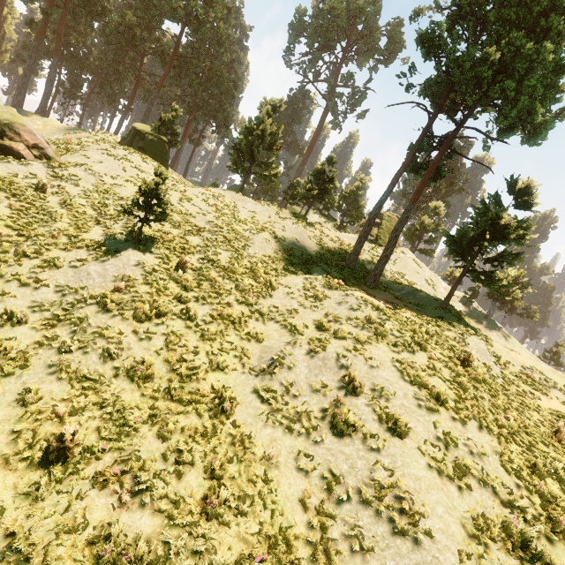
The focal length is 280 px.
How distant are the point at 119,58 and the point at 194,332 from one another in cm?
6393

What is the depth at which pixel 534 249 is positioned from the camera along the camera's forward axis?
79.4m

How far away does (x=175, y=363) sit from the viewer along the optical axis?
8.84m

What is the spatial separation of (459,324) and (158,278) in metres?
16.2

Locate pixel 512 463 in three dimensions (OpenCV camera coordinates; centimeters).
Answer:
(639, 502, 785)

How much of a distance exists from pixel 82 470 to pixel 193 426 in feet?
7.57

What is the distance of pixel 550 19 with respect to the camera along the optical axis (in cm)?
1412

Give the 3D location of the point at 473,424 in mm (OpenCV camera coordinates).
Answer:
(5751, 4263, 8500)

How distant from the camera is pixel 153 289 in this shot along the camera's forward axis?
1116cm

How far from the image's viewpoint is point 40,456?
5.93 meters

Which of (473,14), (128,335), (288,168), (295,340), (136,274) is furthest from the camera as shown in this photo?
(288,168)

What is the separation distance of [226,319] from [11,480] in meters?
6.82

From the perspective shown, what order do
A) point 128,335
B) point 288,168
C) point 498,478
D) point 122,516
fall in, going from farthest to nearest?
point 288,168, point 128,335, point 498,478, point 122,516

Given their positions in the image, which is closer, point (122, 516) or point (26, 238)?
point (122, 516)

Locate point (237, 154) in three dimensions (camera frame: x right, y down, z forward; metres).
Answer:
(-4.64, -13.28, 29.41)

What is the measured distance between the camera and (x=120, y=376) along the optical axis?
803 centimetres

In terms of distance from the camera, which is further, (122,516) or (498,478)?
(498,478)

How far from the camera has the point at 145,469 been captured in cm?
597

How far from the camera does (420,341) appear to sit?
11.2m

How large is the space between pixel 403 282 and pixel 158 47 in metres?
49.8

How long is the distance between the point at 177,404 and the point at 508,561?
8170 millimetres

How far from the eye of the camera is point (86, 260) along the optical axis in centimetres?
1162

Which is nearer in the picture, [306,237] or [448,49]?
[448,49]
